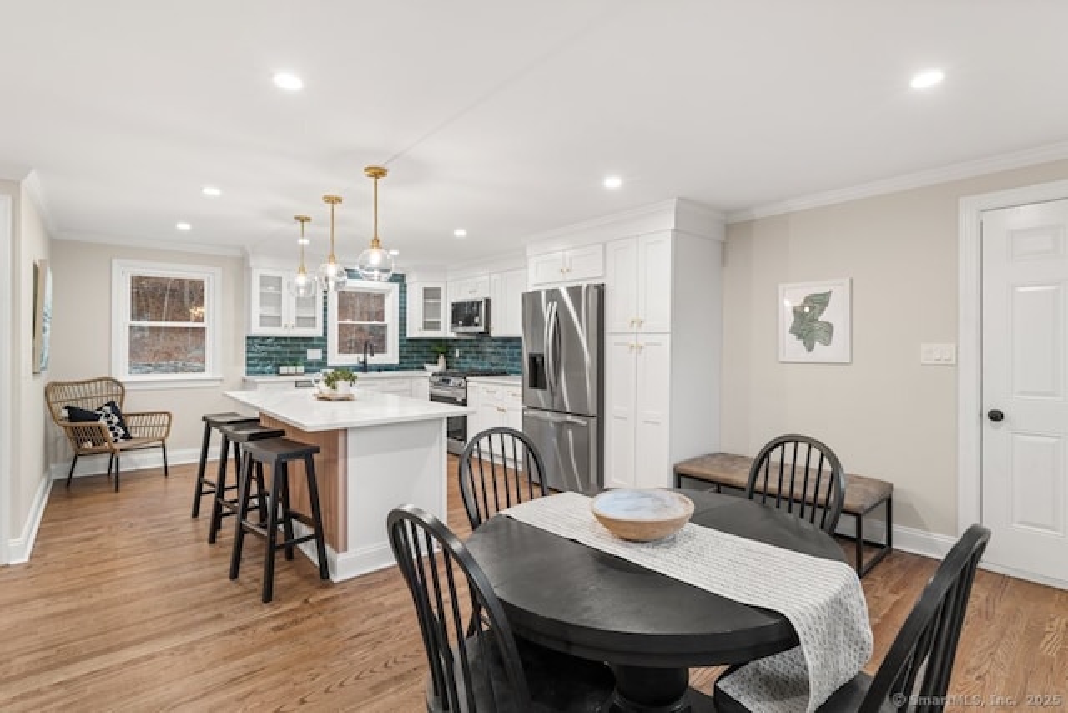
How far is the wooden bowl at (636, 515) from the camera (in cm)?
164.4
